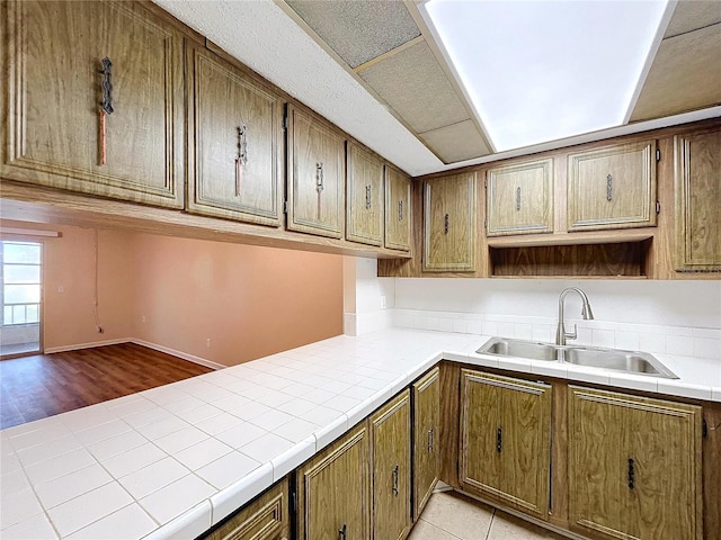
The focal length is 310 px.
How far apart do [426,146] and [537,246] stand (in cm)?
112

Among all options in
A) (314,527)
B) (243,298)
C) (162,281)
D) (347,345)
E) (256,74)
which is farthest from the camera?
(162,281)

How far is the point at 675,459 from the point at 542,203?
1441 millimetres

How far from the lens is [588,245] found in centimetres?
207

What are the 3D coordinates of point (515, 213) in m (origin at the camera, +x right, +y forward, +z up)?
(1.04, 2.05, 0.38)

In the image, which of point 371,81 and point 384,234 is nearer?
point 371,81

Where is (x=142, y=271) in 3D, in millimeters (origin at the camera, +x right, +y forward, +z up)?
(-4634, 6512, -36)

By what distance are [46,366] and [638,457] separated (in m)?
7.41

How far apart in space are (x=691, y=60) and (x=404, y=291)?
81.7 inches

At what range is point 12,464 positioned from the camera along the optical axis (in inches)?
30.9

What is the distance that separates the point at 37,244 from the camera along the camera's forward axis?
18.6 ft

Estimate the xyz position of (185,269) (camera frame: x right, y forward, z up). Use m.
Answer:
(-3.07, 5.37, 0.01)

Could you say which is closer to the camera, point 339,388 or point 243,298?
point 339,388

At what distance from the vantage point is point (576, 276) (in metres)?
2.07

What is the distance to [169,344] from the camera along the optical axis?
571 cm

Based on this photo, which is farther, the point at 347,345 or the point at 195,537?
the point at 347,345

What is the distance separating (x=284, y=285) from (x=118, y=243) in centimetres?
514

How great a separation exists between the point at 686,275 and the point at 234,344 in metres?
4.66

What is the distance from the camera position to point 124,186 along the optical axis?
32.6 inches

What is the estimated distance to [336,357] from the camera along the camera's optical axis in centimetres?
179

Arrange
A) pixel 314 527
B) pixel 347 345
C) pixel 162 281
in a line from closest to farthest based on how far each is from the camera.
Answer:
pixel 314 527
pixel 347 345
pixel 162 281

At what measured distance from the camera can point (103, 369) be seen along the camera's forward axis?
4.92 metres

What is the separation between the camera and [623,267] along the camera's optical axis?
1965mm
